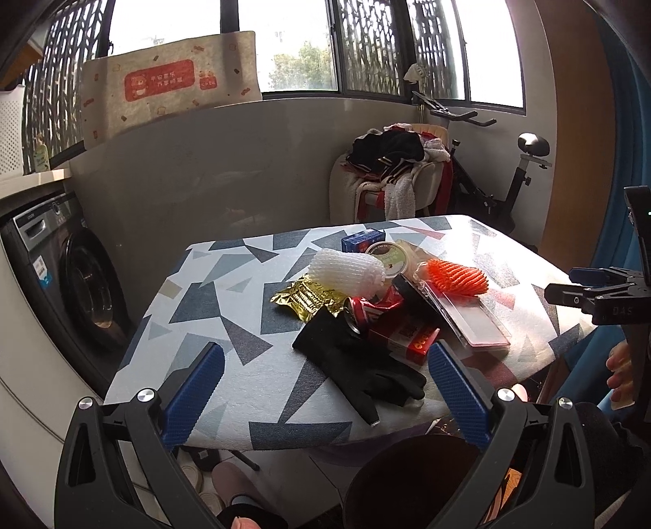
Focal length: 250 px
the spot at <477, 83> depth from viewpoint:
120.3 cm.
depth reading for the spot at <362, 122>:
137.5 cm.
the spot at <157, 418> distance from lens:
5.9 cm.
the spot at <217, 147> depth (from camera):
100.6 cm.
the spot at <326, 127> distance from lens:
126.4 cm.
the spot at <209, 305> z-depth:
44.7 cm.
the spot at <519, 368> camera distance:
25.4 cm.
